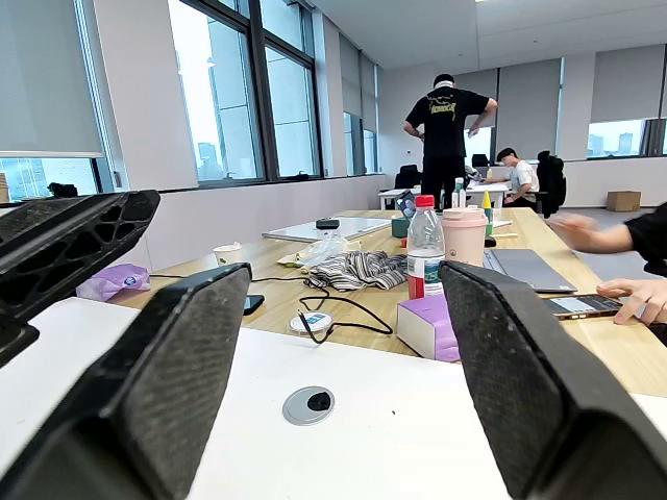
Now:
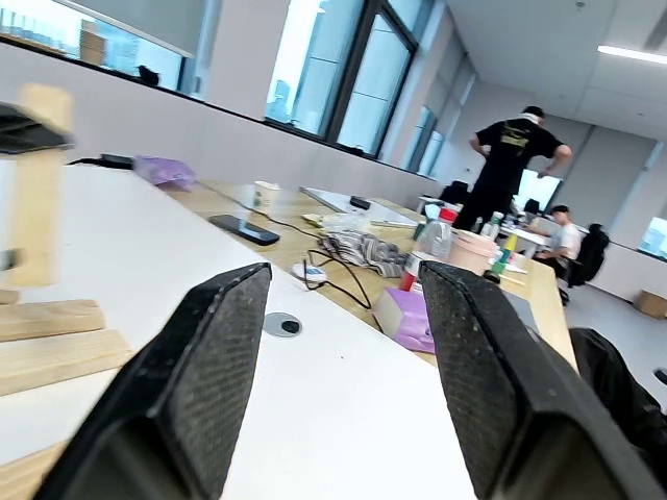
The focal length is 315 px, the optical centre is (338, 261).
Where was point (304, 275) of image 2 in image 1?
[307, 327]
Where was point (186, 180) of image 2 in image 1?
[139, 280]
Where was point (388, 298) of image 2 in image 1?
[407, 314]
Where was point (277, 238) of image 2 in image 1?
[261, 298]
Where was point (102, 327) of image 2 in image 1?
out of view
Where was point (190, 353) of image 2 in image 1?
on the gripper
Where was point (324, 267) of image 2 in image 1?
[323, 307]
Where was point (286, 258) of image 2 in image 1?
[279, 317]
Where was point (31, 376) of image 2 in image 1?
out of view
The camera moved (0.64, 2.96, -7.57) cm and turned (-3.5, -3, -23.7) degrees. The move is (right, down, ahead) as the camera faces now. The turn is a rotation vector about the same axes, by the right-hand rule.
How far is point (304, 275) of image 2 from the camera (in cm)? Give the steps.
Match in image 1: (307, 327)
Lens distortion: small
With the camera's turn undone = (307, 327) rotated by (3.5, 3, 23.7) degrees = (304, 293)
Disparity in y = 293 − 275 = 18 px
Pixels from centre = 293 − 261 = 32 px
Depth = (focal length × move down − pixels from centre × move ahead) / disparity = (315 × 2.96 − 32 × (-7.57)) / 18 = (932.4 − (-242.24)) / 18 = 1174.64 / 18 = 65.3 cm
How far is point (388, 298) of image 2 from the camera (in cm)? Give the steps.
Match in image 1: (407, 314)
Lens distortion: small
With the camera's turn undone = (407, 314) rotated by (3.5, 3, 23.7) degrees = (400, 322)
Disparity in y = 322 − 298 = 24 px
Pixels from centre = 322 − 261 = 61 px
Depth = (focal length × move down − pixels from centre × move ahead) / disparity = (315 × 2.96 − 61 × (-7.57)) / 24 = (932.4 − (-461.77)) / 24 = 1394.17 / 24 = 58.1 cm
